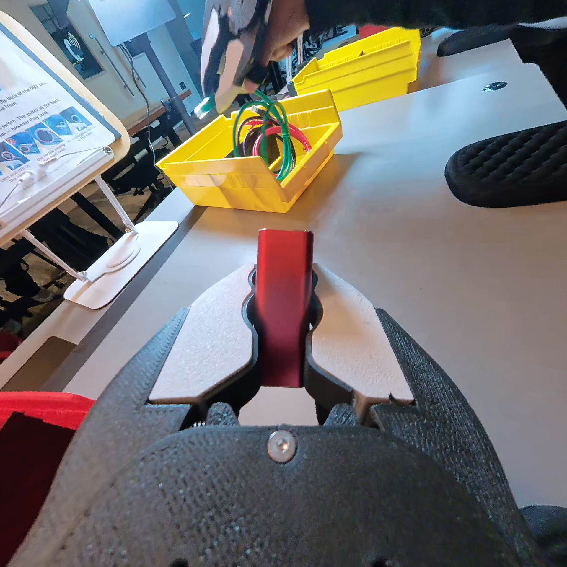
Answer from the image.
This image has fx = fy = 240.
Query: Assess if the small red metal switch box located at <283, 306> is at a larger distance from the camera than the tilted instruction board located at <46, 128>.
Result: no
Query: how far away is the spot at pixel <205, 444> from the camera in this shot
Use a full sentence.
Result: Relative to the camera, the spot at pixel <205, 444> sits at a depth of 0.050 m.
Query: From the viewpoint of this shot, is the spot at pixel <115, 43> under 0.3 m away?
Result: no
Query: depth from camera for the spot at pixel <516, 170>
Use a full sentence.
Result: The distance between the camera and the spot at pixel <516, 170> comes out to 0.260 m.
